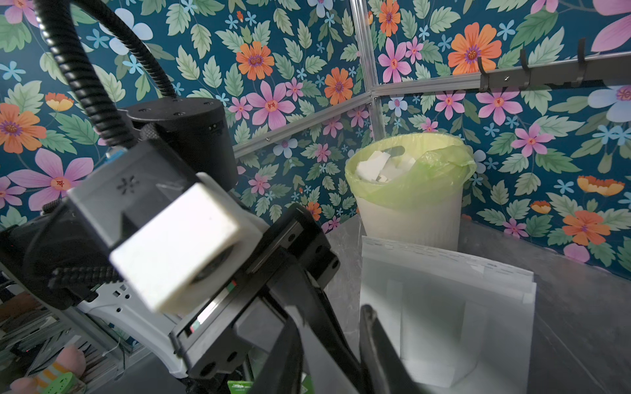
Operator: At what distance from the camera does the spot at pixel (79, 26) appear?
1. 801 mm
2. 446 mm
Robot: 2.
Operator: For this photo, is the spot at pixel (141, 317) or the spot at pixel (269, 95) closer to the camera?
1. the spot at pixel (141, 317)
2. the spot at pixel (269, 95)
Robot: 1.
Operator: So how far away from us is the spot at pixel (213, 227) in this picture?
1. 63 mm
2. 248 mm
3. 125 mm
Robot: 1.
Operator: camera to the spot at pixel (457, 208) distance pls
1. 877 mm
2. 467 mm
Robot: 2.
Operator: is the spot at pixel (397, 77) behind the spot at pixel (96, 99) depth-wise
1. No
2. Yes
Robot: 2.
